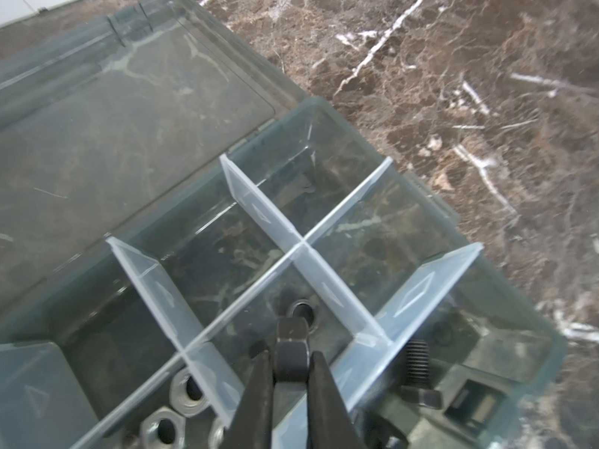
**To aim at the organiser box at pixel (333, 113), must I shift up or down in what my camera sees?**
up

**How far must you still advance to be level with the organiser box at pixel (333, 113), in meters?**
0.116 m

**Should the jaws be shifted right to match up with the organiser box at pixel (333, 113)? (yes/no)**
yes

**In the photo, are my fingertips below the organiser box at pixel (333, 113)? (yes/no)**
yes

